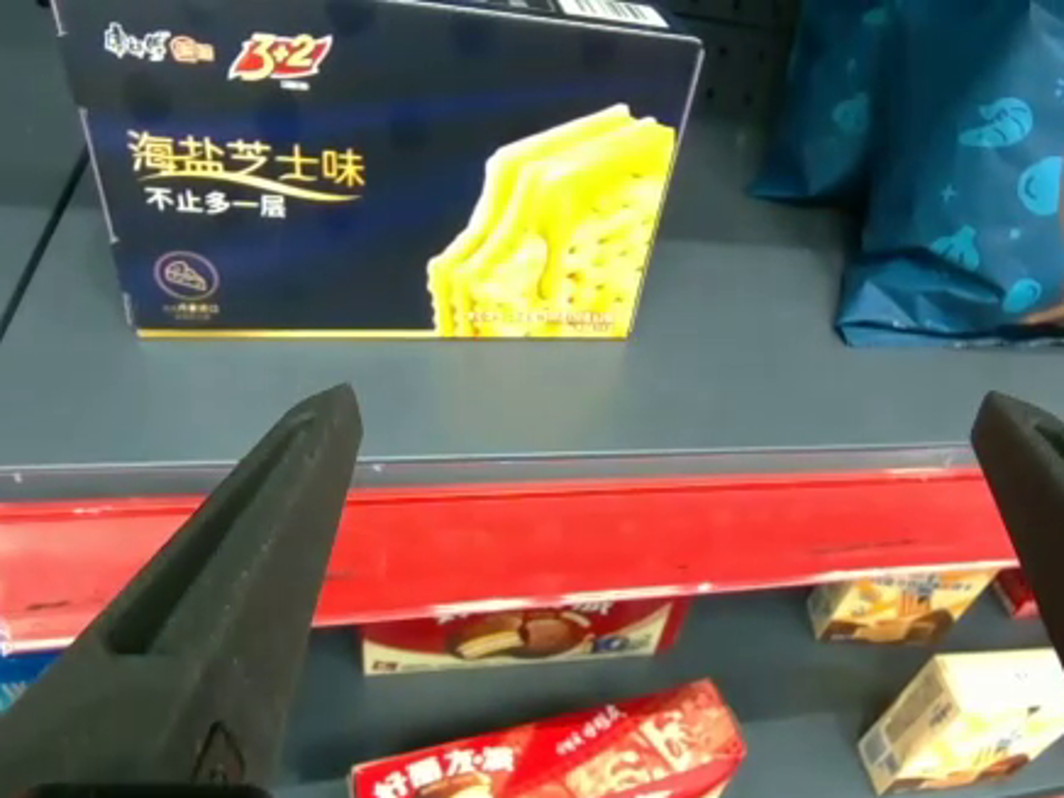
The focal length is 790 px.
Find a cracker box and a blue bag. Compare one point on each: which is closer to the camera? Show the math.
Cracker box: pixel (379, 169), depth ≈ 23.2 cm
Blue bag: pixel (1060, 169), depth ≈ 30.4 cm
Depths: 23.2 < 30.4
Answer: cracker box
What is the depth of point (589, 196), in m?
0.256
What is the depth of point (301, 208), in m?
0.234
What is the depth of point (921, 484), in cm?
28.3
